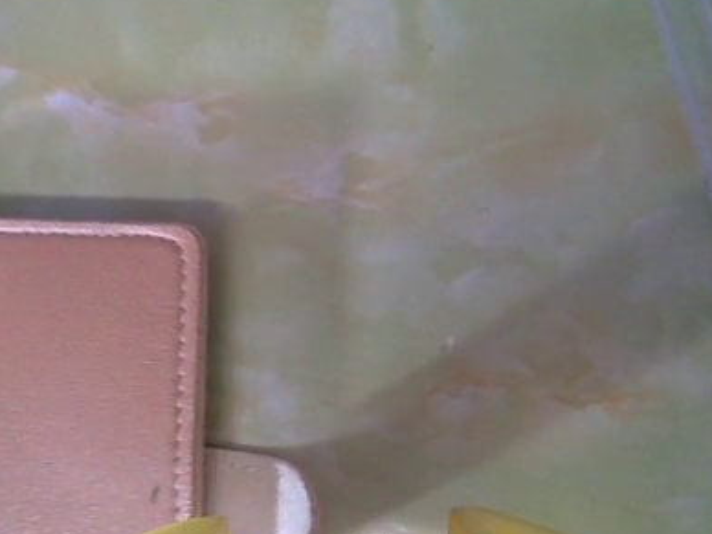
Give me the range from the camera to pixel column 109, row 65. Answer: Approximately 13.6 cm.
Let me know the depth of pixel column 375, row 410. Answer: About 12.5 cm from the camera.
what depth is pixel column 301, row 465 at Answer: I'd estimate 12.9 cm.
